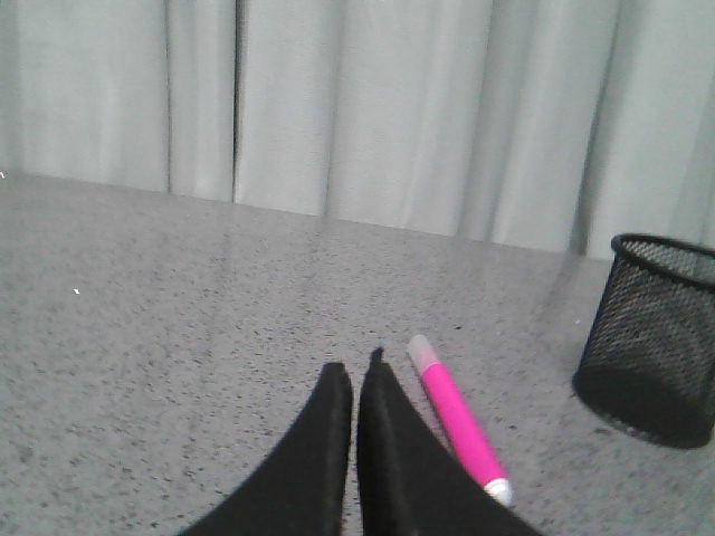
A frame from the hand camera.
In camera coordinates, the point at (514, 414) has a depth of 31 centimeters.
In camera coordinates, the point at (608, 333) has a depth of 33 centimeters.
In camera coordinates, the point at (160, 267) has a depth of 43 centimeters.
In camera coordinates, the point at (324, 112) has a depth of 60 centimeters.
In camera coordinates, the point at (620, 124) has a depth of 62 centimeters.
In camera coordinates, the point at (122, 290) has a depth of 39 centimeters.
